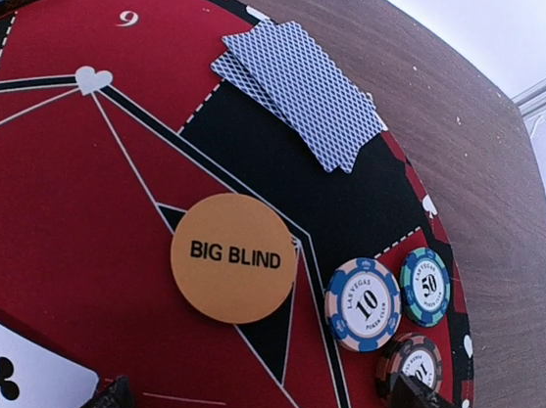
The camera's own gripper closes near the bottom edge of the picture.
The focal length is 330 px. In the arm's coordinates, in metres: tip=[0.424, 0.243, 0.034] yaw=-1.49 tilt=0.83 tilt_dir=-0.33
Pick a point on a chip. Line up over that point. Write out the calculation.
Chip: pixel (363, 296)
Going straight down, the gripper lands at: (242, 391)
Offset right in the picture ≈ 0.050 m
Offset up in the picture ≈ 0.034 m
Picture right, in the arm's axes = (cos(yaw), sin(yaw)) = (cos(-1.49), sin(-1.49)) = (0.081, -0.997)
Picture up, in the arm's axes = (-sin(yaw), cos(yaw)) = (0.997, 0.081)
Move = offset right * picture right + offset up * picture up = 0.050 * (0.081, -0.997) + 0.034 * (0.997, 0.081) = (0.038, -0.047) m
Goal = tip + move = (0.424, 0.243) + (0.038, -0.047) = (0.462, 0.196) m
Distance to move = sqrt(0.038^2 + (-0.047)^2) = 0.060 m
Lined up before the move (within 0.02 m)? 0.060 >= 0.02, so no
